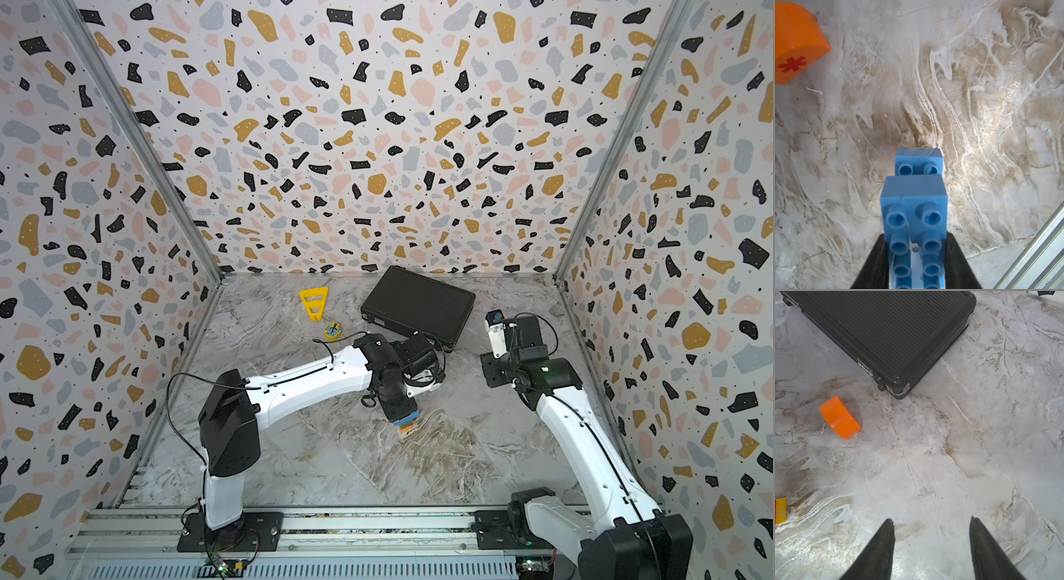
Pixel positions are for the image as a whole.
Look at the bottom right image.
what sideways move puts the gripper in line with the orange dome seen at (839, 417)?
Something like 0.143 metres left.
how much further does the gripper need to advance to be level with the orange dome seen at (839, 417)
0.164 metres along the approach axis.
